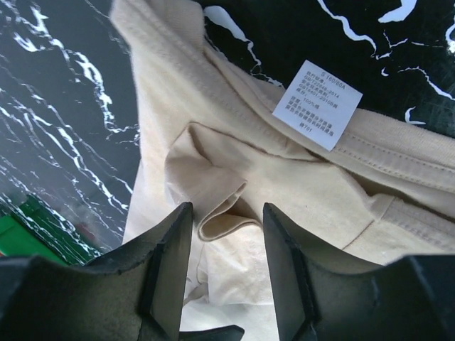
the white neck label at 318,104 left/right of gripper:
Right.
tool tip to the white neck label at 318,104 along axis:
20 mm.
